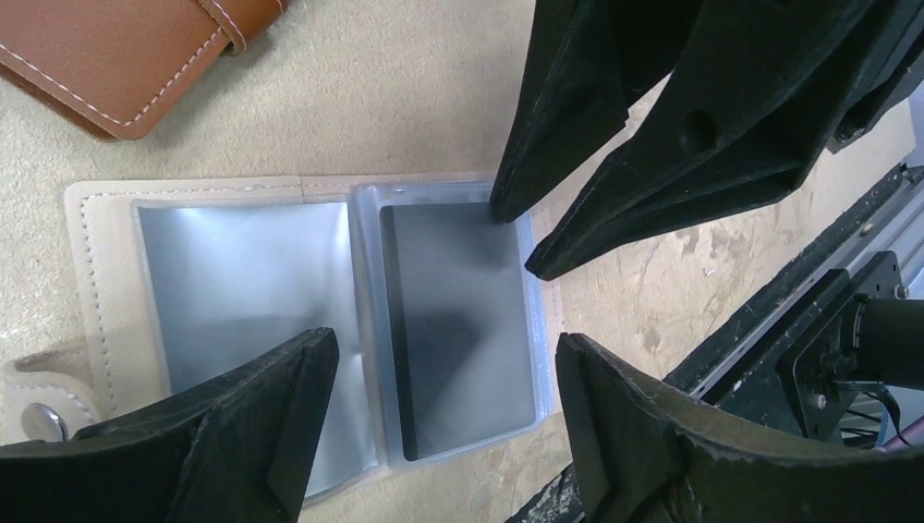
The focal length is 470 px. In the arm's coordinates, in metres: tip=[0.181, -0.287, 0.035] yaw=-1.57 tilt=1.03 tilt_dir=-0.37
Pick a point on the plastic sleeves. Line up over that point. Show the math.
Plastic sleeves: at (219, 262)
Going straight down, the gripper lands at: (426, 339)
Offset right in the picture: about -0.063 m
Offset up in the picture: about 0.024 m
Picture right, in the arm's axes = (cos(yaw), sin(yaw)) = (cos(-1.57), sin(-1.57)) = (0.001, -1.000)
Picture up, in the arm's axes = (-sin(yaw), cos(yaw)) = (1.000, 0.001)
Move = offset right * picture right + offset up * picture up = -0.063 * (0.001, -1.000) + 0.024 * (1.000, 0.001) = (0.024, 0.063) m
Target = tip + move = (0.181, -0.287) + (0.024, 0.063) = (0.205, -0.224) m
Length of the move = sqrt(0.024^2 + 0.063^2) = 0.067 m
Already lined up (within 0.02 m)? 0.067 >= 0.02, so no
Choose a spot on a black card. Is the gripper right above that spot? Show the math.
Black card: at (457, 293)
Going straight down, the gripper lands at: (426, 339)
Offset right in the picture: about 0.011 m
Offset up in the picture: about 0.016 m
Picture right, in the arm's axes = (cos(yaw), sin(yaw)) = (cos(-1.57), sin(-1.57)) = (0.001, -1.000)
Picture up, in the arm's axes = (-sin(yaw), cos(yaw)) = (1.000, 0.001)
Move = offset right * picture right + offset up * picture up = 0.011 * (0.001, -1.000) + 0.016 * (1.000, 0.001) = (0.016, -0.011) m
Target = tip + move = (0.181, -0.287) + (0.016, -0.011) = (0.197, -0.298) m
Length of the move = sqrt(0.016^2 + (-0.011)^2) = 0.019 m
Lined up (within 0.02 m)? 0.019 < 0.02, so yes
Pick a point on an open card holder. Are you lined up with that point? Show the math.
Open card holder: at (94, 234)
Going straight down, the gripper lands at: (426, 339)
Offset right in the picture: about -0.093 m
Offset up in the picture: about 0.030 m
Picture right, in the arm's axes = (cos(yaw), sin(yaw)) = (cos(-1.57), sin(-1.57)) = (0.001, -1.000)
Picture up, in the arm's axes = (-sin(yaw), cos(yaw)) = (1.000, 0.001)
Move = offset right * picture right + offset up * picture up = -0.093 * (0.001, -1.000) + 0.030 * (1.000, 0.001) = (0.030, 0.093) m
Target = tip + move = (0.181, -0.287) + (0.030, 0.093) = (0.211, -0.194) m
Length of the move = sqrt(0.030^2 + 0.093^2) = 0.098 m
Lined up (within 0.02 m)? 0.098 >= 0.02, so no
